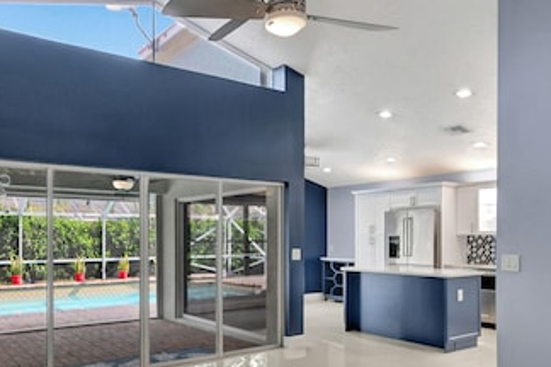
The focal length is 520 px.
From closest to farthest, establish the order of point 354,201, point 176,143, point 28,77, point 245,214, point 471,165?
point 28,77 → point 176,143 → point 245,214 → point 471,165 → point 354,201

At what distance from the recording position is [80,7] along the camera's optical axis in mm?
5053

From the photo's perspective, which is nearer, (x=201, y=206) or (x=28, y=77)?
(x=28, y=77)

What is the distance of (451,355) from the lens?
5.86 metres

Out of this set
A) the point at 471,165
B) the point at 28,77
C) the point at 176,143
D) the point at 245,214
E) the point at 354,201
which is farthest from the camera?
the point at 354,201

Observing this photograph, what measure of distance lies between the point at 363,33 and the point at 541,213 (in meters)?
2.65

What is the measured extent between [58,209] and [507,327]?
13.3 feet

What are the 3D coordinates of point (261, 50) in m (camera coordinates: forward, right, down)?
(6.36, -0.19, -1.61)

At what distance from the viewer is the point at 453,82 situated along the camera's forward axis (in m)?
6.33

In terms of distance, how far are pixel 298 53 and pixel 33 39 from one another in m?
2.99

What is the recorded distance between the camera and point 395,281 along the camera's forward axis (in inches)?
266

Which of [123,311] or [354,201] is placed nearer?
[123,311]

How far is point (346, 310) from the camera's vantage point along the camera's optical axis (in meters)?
7.35

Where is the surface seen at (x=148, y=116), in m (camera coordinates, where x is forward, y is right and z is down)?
(5.25, -1.31, -0.68)

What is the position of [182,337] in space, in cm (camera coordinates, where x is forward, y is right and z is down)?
(617, -114, 190)

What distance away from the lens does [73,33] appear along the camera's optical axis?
4.90m

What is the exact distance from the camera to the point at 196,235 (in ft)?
20.6

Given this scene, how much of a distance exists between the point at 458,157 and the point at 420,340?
3639 mm

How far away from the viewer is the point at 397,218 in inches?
383

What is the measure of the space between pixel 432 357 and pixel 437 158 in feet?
13.6

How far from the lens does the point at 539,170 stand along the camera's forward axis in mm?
4169

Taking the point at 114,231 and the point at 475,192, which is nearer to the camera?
the point at 114,231

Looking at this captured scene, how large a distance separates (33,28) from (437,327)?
213 inches
